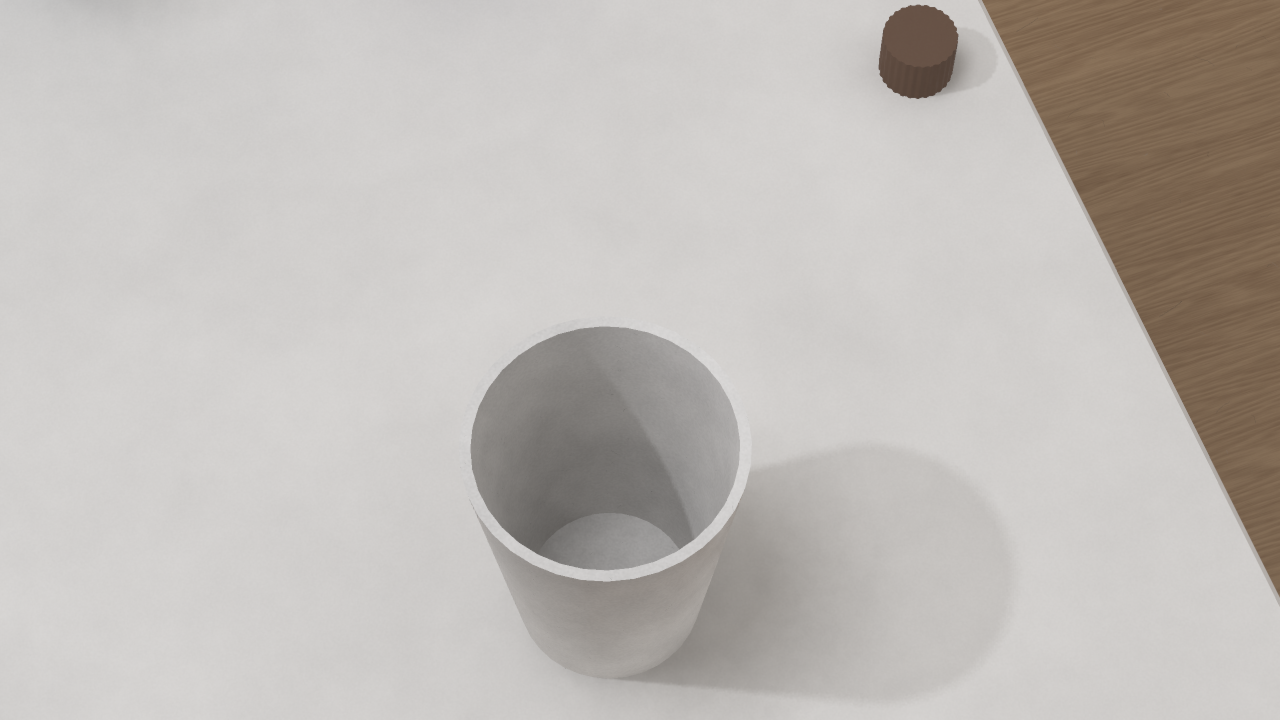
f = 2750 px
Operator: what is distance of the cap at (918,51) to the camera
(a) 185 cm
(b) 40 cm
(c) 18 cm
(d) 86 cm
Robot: d
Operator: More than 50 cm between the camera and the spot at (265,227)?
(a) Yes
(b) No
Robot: a
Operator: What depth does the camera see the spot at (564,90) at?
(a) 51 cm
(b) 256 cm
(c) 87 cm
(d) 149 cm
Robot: c
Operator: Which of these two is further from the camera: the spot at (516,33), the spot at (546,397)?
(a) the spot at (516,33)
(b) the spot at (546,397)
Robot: a
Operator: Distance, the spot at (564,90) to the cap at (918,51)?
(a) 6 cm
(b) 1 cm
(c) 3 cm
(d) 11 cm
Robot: d
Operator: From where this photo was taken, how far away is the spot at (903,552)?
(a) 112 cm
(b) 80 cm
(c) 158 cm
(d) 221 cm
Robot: b
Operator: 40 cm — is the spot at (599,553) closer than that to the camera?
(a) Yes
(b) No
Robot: b
